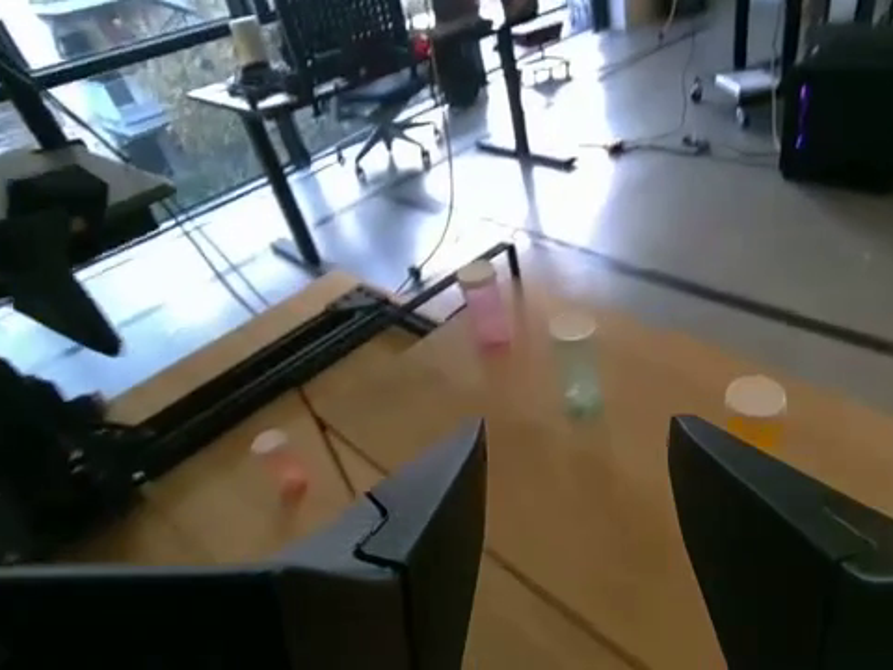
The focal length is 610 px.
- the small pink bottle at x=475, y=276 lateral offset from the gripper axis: 48 millimeters to the left
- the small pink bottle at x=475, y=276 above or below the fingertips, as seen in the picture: above
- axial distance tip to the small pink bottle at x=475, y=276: 292 millimeters
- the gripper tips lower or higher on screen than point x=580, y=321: lower
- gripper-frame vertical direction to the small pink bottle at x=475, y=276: down
